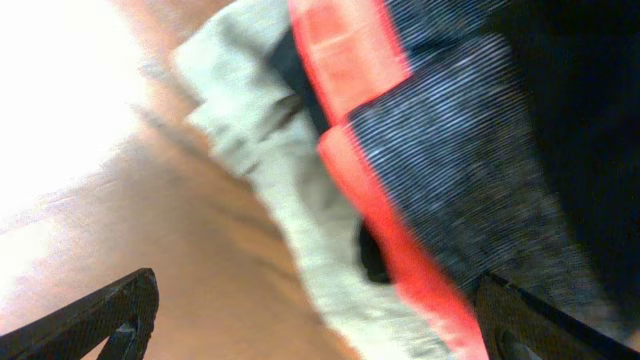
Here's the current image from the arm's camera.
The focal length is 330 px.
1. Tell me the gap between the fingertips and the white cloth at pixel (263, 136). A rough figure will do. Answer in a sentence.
Measured at the fingertips, my distance to the white cloth at pixel (263, 136) is 8 centimeters.
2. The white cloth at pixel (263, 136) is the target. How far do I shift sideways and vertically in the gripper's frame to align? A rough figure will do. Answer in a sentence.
The in-plane displacement from the gripper axis to the white cloth at pixel (263, 136) amounts to 2 centimeters left and 3 centimeters up.
